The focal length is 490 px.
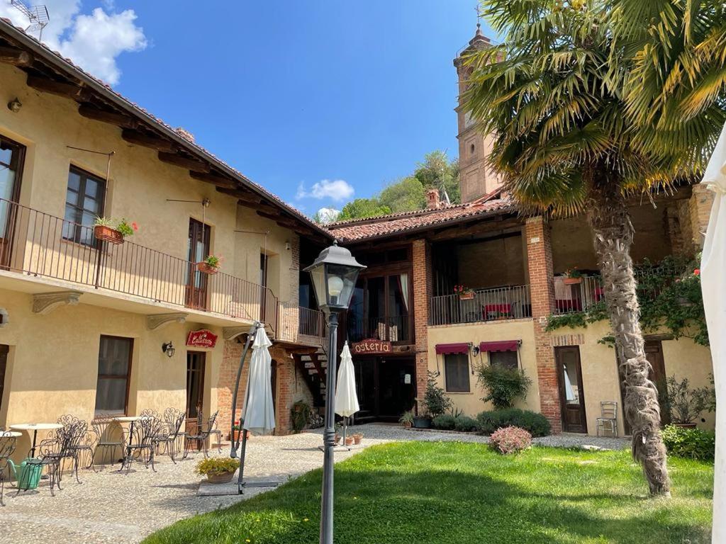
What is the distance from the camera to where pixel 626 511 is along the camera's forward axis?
5.46m

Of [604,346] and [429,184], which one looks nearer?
[604,346]

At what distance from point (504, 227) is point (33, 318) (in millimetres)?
11885

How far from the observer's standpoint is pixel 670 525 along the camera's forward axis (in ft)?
15.8

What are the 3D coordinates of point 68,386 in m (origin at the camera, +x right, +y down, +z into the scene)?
(-5.28, 2.05, 8.70)

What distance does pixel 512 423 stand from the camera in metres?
12.4

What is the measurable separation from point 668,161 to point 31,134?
10.1 meters

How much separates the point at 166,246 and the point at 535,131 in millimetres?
8192

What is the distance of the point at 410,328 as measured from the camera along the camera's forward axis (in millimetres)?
16219

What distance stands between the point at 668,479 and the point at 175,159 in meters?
10.9

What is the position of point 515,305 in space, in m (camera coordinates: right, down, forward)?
(4.60, 1.02, 14.66)

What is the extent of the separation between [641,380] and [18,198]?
387 inches

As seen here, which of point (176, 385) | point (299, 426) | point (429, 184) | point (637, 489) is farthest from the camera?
point (429, 184)

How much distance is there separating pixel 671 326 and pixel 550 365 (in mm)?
3081

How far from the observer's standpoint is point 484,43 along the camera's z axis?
118 feet

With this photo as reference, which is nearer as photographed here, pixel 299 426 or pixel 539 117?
pixel 539 117

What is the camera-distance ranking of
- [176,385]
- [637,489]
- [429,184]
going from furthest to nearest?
1. [429,184]
2. [176,385]
3. [637,489]

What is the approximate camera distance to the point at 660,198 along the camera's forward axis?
1361 cm

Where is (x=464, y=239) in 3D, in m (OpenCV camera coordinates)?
(3.67, -1.17, 17.62)

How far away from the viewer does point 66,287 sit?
7887 millimetres

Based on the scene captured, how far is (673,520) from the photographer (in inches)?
196

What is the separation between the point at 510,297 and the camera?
49.3 feet

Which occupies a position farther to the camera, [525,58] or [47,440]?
[47,440]
